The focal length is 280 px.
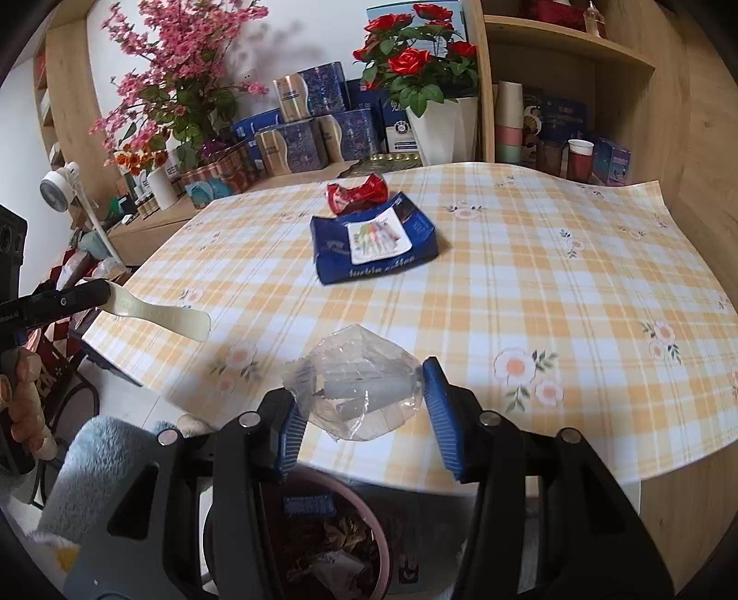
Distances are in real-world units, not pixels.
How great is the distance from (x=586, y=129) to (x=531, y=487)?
0.930 m

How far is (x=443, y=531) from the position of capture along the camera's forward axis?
43.9 centimetres

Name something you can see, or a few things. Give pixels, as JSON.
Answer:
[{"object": "flat cream spoon", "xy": [162, 316]}]

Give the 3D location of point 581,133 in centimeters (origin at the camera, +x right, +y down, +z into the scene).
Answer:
(63.9, -48.8, 56.8)

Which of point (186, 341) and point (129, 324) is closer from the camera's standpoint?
point (186, 341)

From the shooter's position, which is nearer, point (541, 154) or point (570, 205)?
point (570, 205)

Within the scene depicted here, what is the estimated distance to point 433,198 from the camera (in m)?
0.466

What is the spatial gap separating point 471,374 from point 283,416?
0.182 m

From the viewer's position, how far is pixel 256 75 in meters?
0.785

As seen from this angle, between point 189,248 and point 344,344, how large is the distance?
55.3 centimetres

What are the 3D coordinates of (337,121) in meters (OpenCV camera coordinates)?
(-0.096, -0.520, 0.729)

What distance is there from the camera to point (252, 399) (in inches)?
9.22

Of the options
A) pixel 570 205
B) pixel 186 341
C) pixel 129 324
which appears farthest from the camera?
pixel 570 205

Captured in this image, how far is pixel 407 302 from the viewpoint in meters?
0.294

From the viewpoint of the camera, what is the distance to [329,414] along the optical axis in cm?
10.3

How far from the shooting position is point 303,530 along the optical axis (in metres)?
0.368

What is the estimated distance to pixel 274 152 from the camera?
80.5 centimetres

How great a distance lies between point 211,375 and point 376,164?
2.257 ft
